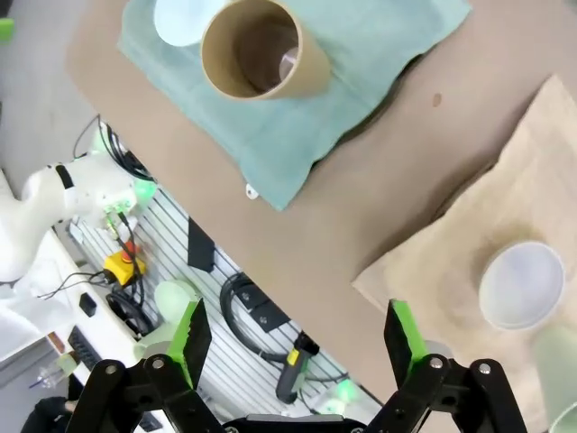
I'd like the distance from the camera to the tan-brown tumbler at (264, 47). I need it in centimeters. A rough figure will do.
Roughly 32 centimeters.

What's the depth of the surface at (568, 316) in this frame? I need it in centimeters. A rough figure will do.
Close to 33 centimeters.

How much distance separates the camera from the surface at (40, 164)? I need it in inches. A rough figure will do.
It's 71 inches away.

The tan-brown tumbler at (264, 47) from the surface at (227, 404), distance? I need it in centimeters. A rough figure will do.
roughly 88 centimeters

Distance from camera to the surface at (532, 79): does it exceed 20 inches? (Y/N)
N

